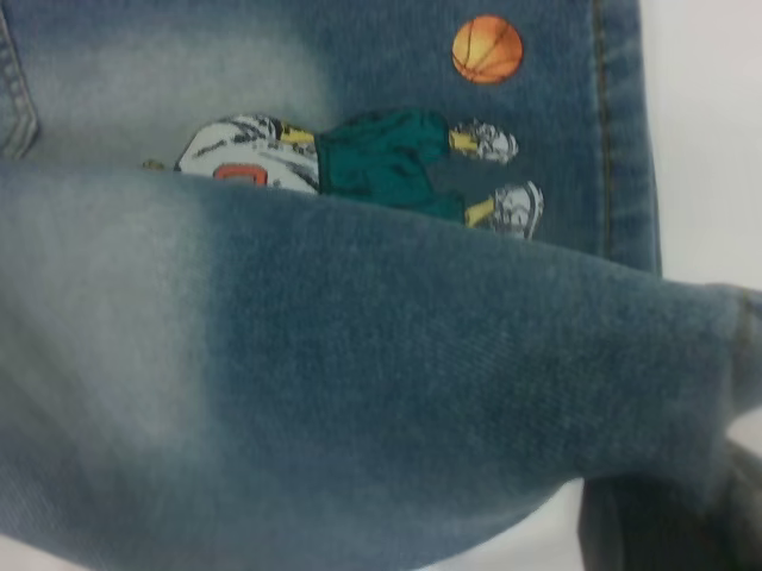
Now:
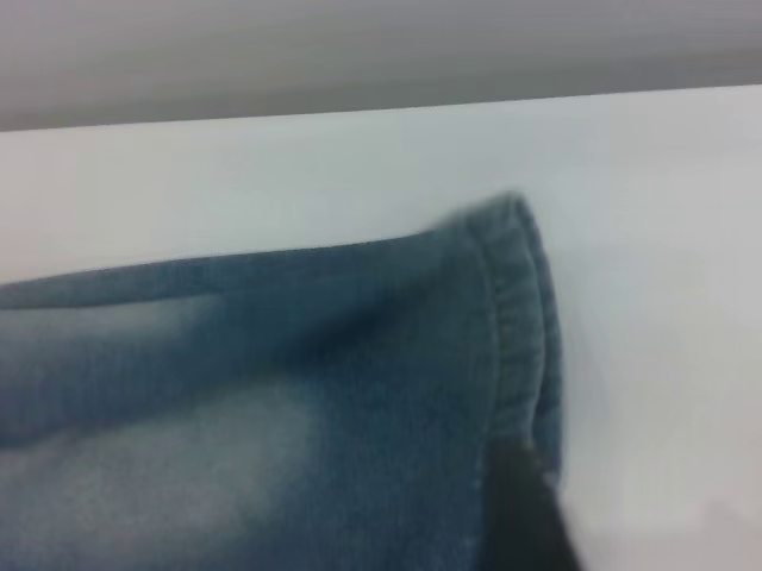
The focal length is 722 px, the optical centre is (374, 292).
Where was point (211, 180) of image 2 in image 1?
out of view
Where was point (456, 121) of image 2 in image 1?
out of view
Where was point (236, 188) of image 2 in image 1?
out of view
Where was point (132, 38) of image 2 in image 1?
out of view
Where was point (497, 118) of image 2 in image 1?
out of view
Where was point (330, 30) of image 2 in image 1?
out of view
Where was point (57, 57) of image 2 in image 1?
out of view
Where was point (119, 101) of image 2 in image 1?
out of view
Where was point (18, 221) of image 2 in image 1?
out of view
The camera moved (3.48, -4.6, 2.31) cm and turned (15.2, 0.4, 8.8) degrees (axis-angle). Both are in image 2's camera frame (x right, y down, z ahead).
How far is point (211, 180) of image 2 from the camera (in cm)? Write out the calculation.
Same point in image 1: out of view, so can't triangulate
Depth by eye ≈ 35.3 cm
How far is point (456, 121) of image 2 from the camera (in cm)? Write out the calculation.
Same point in image 1: out of view, so can't triangulate
Depth by eye ≈ 33.9 cm
